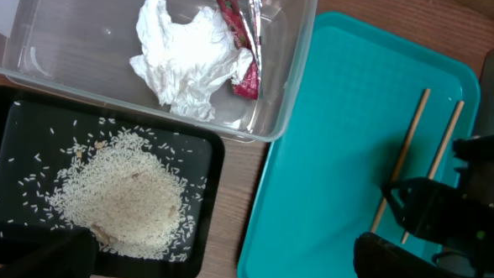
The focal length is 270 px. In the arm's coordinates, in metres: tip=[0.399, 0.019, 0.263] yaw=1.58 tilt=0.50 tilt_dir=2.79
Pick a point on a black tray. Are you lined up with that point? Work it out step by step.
Black tray: at (2, 140)
Where the gripper would land: (186, 174)
Offset right in the picture ≈ -0.218 m
Offset up in the picture ≈ 0.041 m
Picture right, in the arm's axes = (cos(yaw), sin(yaw)) = (cos(1.58), sin(1.58)) = (-0.009, 1.000)
Picture up, in the arm's axes = (-sin(yaw), cos(yaw)) = (-1.000, -0.009)
Move = offset right × picture right + offset up × picture up = -0.218 × (-0.009, 1.000) + 0.041 × (-1.000, -0.009) = (-0.039, -0.218) m
New position = tip + move = (0.399, 0.019) + (-0.039, -0.218) = (0.360, -0.199) m
Length of the move = √((-0.039)² + (-0.218)²) = 0.221 m
Lined up (within 0.02 m)? 0.221 ≥ 0.02, so no
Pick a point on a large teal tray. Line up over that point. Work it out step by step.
Large teal tray: at (371, 70)
Where the gripper would land: (186, 174)
Offset right in the picture ≈ 0.269 m
Offset up in the picture ≈ 0.152 m
Picture right, in the arm's axes = (cos(yaw), sin(yaw)) = (cos(1.58), sin(1.58)) = (-0.009, 1.000)
Picture up, in the arm's axes = (-sin(yaw), cos(yaw)) = (-1.000, -0.009)
Move = offset right × picture right + offset up × picture up = 0.269 × (-0.009, 1.000) + 0.152 × (-1.000, -0.009) = (-0.154, 0.268) m
New position = tip + move = (0.399, 0.019) + (-0.154, 0.268) = (0.245, 0.287) m
Length of the move = √((-0.154)² + 0.268²) = 0.309 m
Lined up already (within 0.02 m)? 0.309 ≥ 0.02, so no
